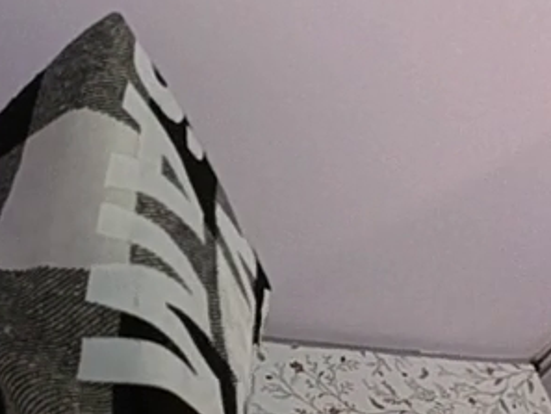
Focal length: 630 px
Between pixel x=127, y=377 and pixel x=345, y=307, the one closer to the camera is pixel x=127, y=377.
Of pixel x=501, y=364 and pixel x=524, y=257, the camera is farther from pixel x=501, y=364.
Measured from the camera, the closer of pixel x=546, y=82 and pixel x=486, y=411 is pixel x=546, y=82.
